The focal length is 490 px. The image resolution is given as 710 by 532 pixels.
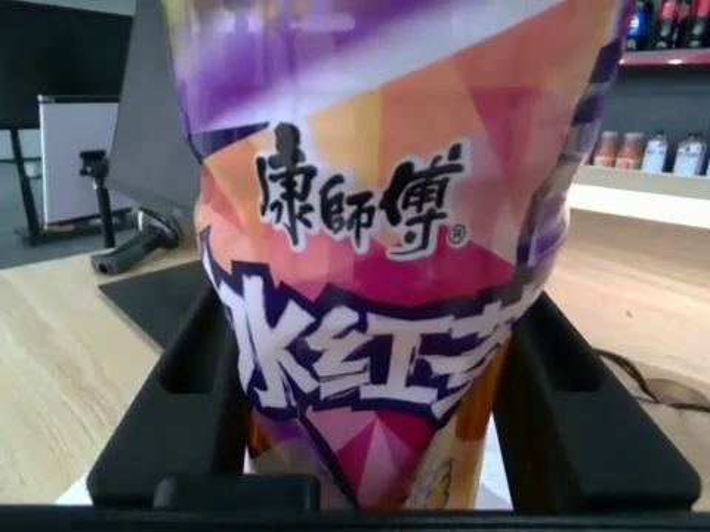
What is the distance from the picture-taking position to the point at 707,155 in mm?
1670

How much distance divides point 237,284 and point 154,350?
0.438 metres

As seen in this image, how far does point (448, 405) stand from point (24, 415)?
399 mm

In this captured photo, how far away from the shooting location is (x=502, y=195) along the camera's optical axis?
64 mm

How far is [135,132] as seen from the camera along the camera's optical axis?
2.037 ft

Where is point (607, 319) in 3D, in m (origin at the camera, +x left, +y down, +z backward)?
(-0.244, 0.053, -0.487)

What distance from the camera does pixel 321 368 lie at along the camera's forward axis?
0.073m

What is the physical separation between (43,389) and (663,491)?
1.483 feet

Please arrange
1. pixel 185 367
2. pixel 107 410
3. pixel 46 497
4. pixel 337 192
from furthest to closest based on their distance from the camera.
1. pixel 107 410
2. pixel 46 497
3. pixel 185 367
4. pixel 337 192

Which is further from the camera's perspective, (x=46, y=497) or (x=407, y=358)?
(x=46, y=497)

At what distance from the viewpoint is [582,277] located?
0.493 meters

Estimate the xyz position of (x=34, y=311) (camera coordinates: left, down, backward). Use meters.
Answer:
(0.365, 0.051, -0.534)

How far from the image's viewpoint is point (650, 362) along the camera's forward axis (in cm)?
47.2

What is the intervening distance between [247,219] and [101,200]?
112.0cm

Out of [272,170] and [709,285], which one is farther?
[709,285]

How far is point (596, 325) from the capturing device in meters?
0.494

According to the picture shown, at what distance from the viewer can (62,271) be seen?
65.2cm

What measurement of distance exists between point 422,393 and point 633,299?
46.4 cm

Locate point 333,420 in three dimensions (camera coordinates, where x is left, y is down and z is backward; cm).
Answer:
(0.4, 2.5, -7.8)

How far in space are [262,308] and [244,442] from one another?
3.1 cm

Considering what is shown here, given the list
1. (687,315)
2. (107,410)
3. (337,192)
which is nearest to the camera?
(337,192)

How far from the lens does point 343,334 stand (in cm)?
7.0

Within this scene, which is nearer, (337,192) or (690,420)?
(337,192)
